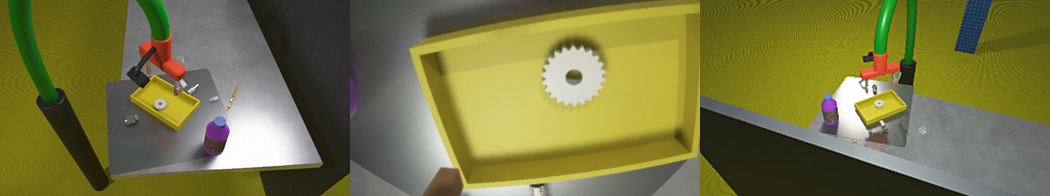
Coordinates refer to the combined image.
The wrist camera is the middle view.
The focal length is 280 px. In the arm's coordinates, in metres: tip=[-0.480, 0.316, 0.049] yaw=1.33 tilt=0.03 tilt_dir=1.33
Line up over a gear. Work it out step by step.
Gear: pixel (579, 84)
Going straight down, the gripper lands at: (572, 92)
Error right in the image: about 0.005 m
Error up in the image: about 0.005 m
Image right, in the arm's axes = (cos(yaw), sin(yaw)) = (cos(1.33), sin(1.33)) = (0.238, 0.971)
Image up, in the arm's axes = (-sin(yaw), cos(yaw)) = (-0.971, 0.238)
Move = error right * image right + error up * image up = 0.005 * (0.238, 0.971) + 0.005 * (-0.971, 0.238) = (-0.004, 0.006) m
New position = tip + move = (-0.480, 0.316) + (-0.004, 0.006) = (-0.484, 0.322) m
Length of the move = sqrt((-0.004)^2 + 0.006^2) = 0.007 m
Lined up already (within 0.02 m)? 0.007 < 0.02, so yes
